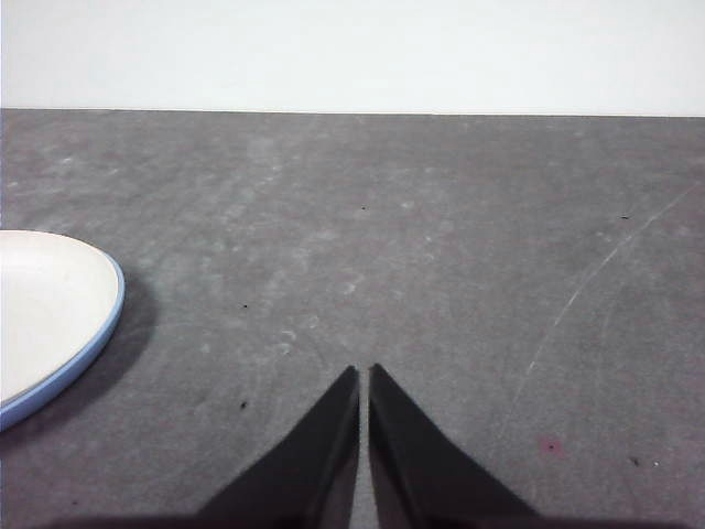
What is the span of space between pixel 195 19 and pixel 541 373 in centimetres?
64.0

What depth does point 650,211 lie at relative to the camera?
17.41 inches

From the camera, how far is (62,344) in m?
0.303

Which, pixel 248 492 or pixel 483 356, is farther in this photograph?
pixel 483 356

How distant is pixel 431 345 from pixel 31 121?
72.0 cm

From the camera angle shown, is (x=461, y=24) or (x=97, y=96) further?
(x=97, y=96)

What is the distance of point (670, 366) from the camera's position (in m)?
0.285

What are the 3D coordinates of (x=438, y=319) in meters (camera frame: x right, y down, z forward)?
(0.051, 0.037, 0.327)

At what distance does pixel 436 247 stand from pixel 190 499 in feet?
0.837

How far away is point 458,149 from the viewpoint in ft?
1.916

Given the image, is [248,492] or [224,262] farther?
[224,262]

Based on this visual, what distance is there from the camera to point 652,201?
45.7 centimetres

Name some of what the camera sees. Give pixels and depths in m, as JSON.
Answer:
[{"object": "white plate", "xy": [44, 303], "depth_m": 0.340}, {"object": "faint scratch", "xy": [578, 290], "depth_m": 0.348}]

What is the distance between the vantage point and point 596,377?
11.02 inches

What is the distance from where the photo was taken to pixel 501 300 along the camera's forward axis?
34.1 cm

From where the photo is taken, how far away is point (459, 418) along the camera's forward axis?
0.849 ft

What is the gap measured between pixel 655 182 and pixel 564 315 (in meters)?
0.254

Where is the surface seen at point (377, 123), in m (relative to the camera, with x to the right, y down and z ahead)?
(0.022, -0.189, 0.673)
